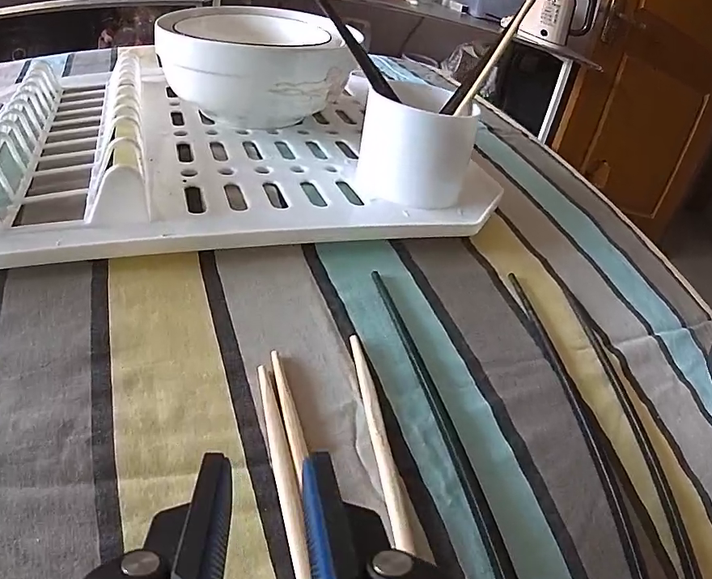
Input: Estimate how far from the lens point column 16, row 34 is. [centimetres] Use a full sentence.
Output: Measured from the camera, point column 16, row 34 is 99.9 centimeters away.
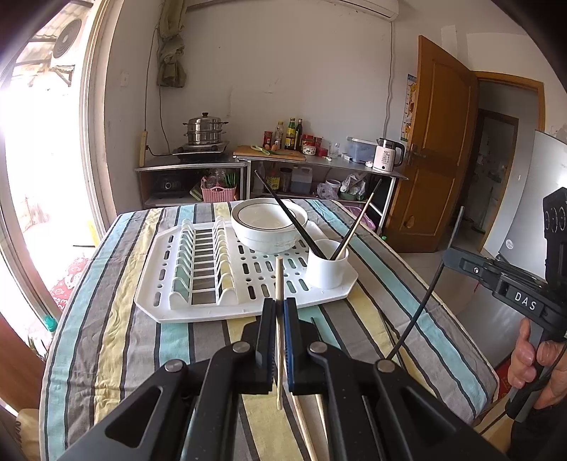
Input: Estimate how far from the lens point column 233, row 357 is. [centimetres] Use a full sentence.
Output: Measured from the camera, point column 233, row 357 is 7.3 centimeters away.
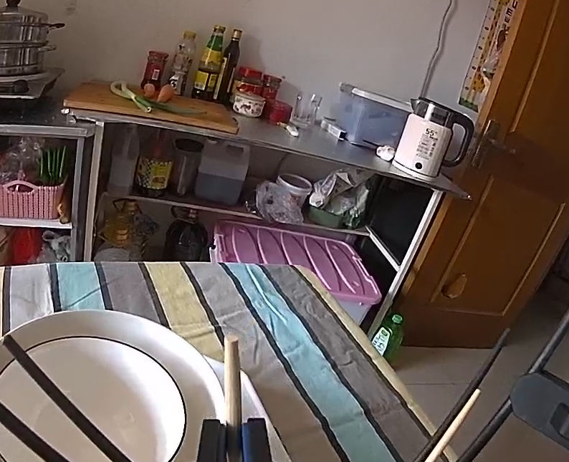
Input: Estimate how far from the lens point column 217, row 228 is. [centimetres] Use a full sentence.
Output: Measured from the camera, point column 217, row 228 is 149.3 centimeters away.
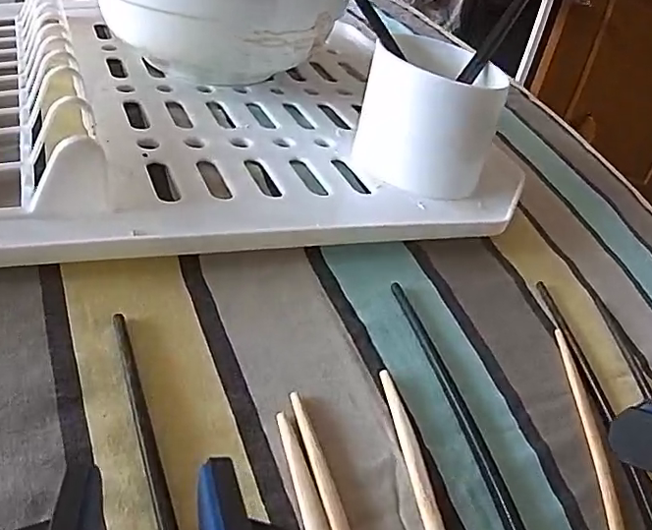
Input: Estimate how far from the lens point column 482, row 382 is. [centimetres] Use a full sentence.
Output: Measured from the camera, point column 482, row 382 is 22.2 centimeters away.
